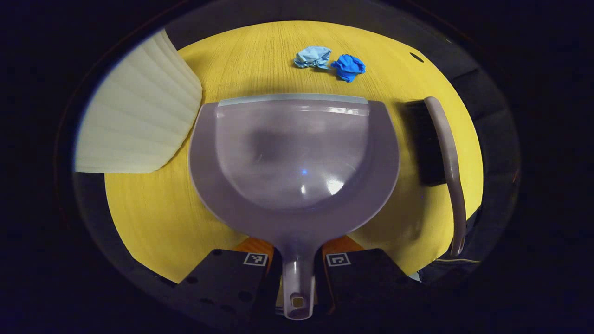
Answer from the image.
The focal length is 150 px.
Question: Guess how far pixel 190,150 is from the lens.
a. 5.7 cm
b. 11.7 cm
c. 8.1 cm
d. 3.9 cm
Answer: b. 11.7 cm

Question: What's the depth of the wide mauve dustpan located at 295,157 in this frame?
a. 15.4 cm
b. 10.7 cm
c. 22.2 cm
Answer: a. 15.4 cm

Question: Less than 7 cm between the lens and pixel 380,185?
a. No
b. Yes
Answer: a. No

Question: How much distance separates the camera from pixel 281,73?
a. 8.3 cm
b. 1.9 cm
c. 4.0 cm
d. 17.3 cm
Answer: d. 17.3 cm

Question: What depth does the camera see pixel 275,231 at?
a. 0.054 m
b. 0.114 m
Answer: b. 0.114 m

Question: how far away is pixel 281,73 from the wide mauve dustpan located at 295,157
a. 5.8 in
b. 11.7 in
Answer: a. 5.8 in

